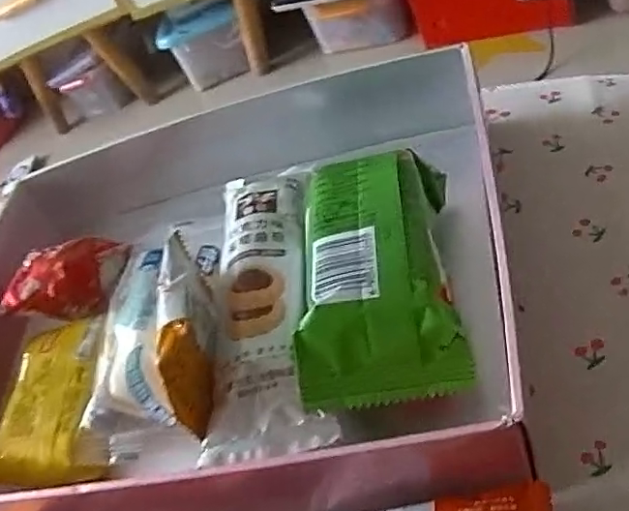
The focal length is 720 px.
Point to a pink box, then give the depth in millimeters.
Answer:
[210,496], 206 millimeters

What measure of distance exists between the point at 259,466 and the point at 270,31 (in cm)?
107.1

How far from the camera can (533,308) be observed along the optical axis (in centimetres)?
25.1

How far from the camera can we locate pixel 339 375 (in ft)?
0.730

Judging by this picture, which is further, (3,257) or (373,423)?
(3,257)

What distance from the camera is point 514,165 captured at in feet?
1.010

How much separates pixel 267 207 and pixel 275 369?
8.0 centimetres

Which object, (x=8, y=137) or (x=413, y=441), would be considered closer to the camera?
(x=413, y=441)

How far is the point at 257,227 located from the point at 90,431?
0.333 ft

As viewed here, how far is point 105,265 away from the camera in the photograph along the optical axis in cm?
33.1

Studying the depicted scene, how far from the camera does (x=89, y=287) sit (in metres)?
0.320

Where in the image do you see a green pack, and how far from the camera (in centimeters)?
[374, 288], 22.1 centimeters

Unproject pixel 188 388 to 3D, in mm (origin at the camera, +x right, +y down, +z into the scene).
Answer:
(-43, 43, 238)

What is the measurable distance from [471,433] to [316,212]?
0.354ft

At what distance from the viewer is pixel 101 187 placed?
376 millimetres

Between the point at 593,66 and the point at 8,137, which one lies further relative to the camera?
the point at 8,137

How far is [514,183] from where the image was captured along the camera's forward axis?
0.299m

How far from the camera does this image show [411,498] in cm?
20.1

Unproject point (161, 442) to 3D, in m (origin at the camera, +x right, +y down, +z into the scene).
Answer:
(-0.056, 0.064, 0.248)
